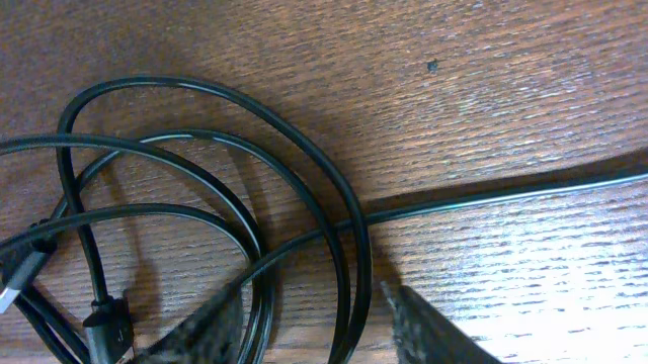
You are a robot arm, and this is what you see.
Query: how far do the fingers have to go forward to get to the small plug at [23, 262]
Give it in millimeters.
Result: 17 millimeters
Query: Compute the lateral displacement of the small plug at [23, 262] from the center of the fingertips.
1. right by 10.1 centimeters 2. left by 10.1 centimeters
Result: 2.
